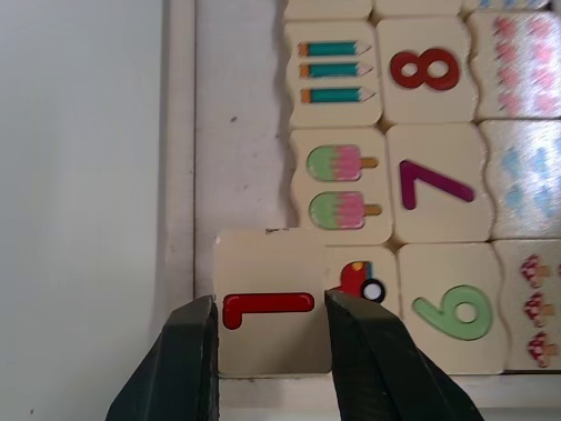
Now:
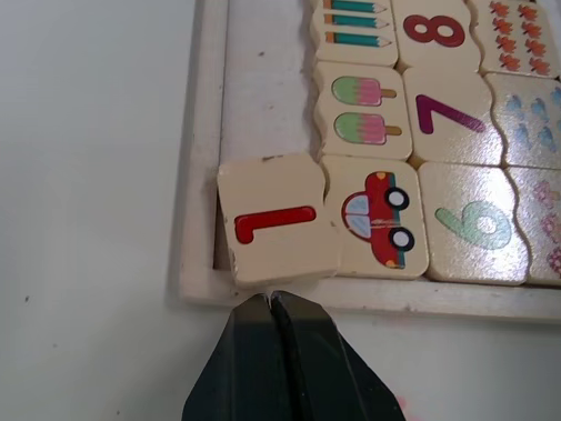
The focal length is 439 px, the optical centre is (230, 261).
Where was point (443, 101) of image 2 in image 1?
[430, 166]
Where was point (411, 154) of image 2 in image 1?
[391, 237]
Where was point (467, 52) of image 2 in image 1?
[461, 95]
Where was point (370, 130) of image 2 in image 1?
[347, 212]
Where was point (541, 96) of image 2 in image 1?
[544, 144]
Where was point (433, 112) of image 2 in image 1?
[417, 181]
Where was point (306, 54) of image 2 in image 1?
[281, 114]
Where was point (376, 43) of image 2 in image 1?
[356, 98]
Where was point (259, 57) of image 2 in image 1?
[231, 123]
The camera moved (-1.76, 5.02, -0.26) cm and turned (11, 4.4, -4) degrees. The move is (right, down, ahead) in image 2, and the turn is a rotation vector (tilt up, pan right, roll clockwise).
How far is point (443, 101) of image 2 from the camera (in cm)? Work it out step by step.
Same point in image 1: (430, 166)
Lens distortion: small
With the camera's turn undone = (430, 166) rotated by (-11, -4.4, 4) degrees = (390, 266)
Shift in y = 266 - 101 = 165 px
Pixels from centre = 266 - 261 = 5 px
Depth = (focal length · move down - pixels from centre · move ahead) / shift = (439 · 5.02 - 5 · (-0.26)) / 165 = (2203.78 - (-1.3)) / 165 = 2205.08 / 165 = 13.4 cm
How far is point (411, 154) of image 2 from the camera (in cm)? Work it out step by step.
Same point in image 1: (391, 237)
Lens distortion: small
With the camera's turn undone = (391, 237) rotated by (-11, -4.4, 4) degrees = (353, 331)
Shift in y = 331 - 154 = 177 px
Pixels from centre = 331 - 261 = 70 px
Depth = (focal length · move down - pixels from centre · move ahead) / shift = (439 · 5.02 - 70 · (-0.26)) / 177 = (2203.78 - (-18.2)) / 177 = 2221.98 / 177 = 12.6 cm
